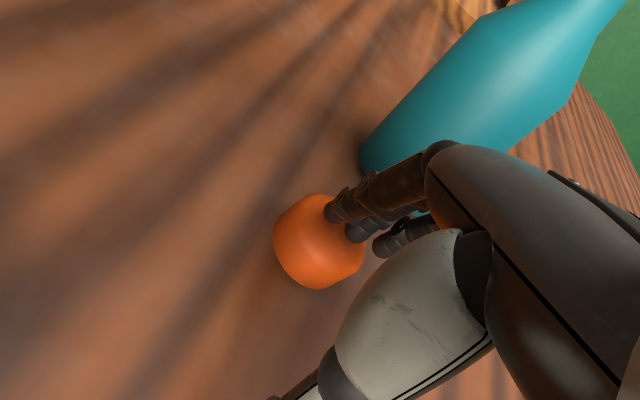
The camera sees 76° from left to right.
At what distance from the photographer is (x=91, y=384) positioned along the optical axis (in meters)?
0.124

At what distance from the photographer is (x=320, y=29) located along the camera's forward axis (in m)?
0.334

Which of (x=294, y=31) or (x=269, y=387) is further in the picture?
(x=294, y=31)

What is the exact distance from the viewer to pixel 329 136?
0.883 ft

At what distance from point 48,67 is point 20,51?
1.0 cm

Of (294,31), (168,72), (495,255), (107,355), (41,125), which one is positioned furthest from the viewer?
(294,31)

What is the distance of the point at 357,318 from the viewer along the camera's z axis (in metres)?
0.084

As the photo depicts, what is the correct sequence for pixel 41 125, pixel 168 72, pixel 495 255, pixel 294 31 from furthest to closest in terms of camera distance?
pixel 294 31 → pixel 168 72 → pixel 41 125 → pixel 495 255

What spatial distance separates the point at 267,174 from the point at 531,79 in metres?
0.140

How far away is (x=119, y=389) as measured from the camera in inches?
5.05

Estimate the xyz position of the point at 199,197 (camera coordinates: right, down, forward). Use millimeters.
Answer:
(-53, -1, 181)

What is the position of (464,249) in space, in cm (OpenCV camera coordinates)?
(2.7, 0.9, 7.6)

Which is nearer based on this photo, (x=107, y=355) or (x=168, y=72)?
(x=107, y=355)

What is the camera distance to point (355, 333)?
0.275 ft

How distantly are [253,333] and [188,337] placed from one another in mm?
27

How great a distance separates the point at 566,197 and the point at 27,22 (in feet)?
0.663

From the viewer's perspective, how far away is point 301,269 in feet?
0.615

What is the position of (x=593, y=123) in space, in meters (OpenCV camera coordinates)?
(0.740, -0.207, 1.113)

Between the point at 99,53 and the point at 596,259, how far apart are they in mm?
200

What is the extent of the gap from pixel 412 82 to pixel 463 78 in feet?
0.647

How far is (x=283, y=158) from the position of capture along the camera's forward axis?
0.753ft

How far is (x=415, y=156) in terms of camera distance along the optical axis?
125mm
